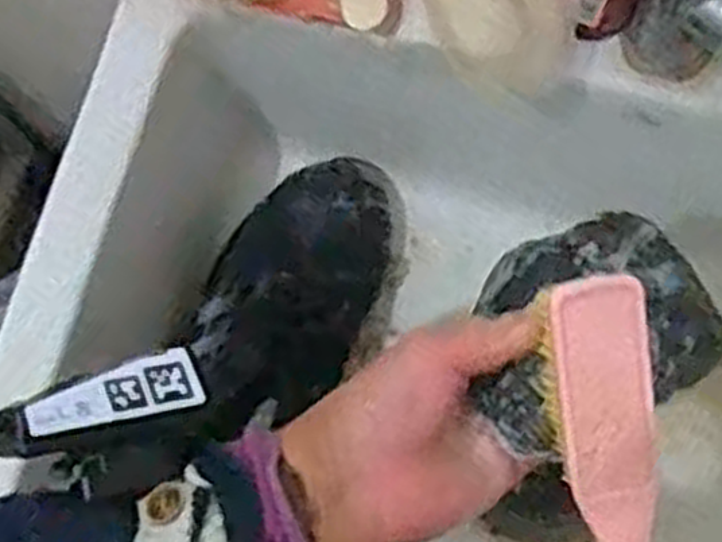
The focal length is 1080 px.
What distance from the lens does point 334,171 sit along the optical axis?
71.6 cm

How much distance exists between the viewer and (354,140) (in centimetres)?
74.3

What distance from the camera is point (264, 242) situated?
711 mm

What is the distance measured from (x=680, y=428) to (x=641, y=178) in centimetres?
17.3

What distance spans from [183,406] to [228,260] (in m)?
0.319

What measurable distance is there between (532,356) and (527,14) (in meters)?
0.212

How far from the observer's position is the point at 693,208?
0.721 m

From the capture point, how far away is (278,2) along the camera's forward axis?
1.988ft

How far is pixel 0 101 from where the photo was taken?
1166 mm

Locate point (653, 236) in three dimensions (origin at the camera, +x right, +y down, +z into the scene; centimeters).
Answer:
(12.3, -1.5, 44.6)

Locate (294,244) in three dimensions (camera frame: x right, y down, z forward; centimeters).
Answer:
(-4.2, -1.6, 69.8)

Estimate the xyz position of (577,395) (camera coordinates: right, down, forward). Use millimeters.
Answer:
(86, 49, 421)

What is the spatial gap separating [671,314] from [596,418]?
0.181 feet

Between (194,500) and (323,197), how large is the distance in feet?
1.160

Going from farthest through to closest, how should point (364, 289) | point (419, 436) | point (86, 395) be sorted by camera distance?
point (364, 289) > point (419, 436) > point (86, 395)

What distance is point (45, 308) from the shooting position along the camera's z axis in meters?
0.583

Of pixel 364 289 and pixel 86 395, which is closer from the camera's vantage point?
pixel 86 395

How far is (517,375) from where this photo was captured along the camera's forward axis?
1.477 feet

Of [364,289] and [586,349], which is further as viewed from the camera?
[364,289]

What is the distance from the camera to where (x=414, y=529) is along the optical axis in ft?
1.384

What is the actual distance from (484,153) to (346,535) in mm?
400

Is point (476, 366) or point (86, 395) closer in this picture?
point (86, 395)

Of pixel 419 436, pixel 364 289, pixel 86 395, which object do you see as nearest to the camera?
pixel 86 395
